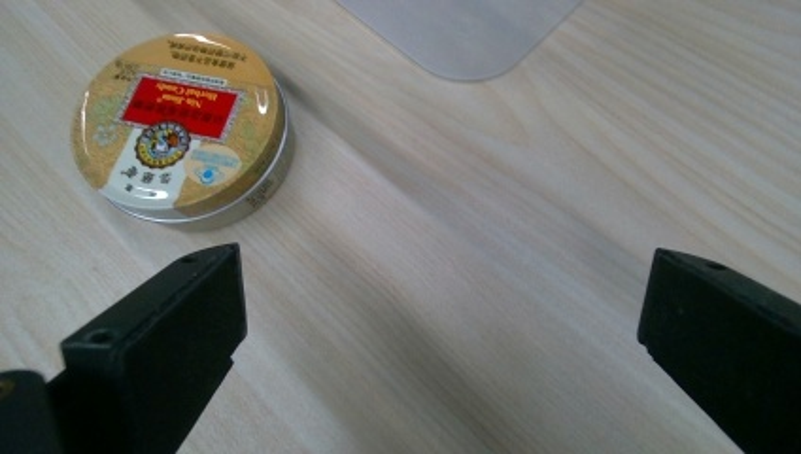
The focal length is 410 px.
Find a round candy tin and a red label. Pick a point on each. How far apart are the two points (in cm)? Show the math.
Round candy tin: at (182, 152), depth ≈ 13.4 cm
Red label: at (165, 99), depth ≈ 14.1 cm
Offset in the image plane ≈ 2.2 cm
Depth offset = 14.1 − 13.4 = 0.7 cm
Total distance = √(offset in the image plane² + depth offset²) = √(2.2² + 0.7²) = 2.3 cm
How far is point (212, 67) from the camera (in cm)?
14.5
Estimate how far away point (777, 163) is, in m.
0.157
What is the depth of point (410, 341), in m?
0.138
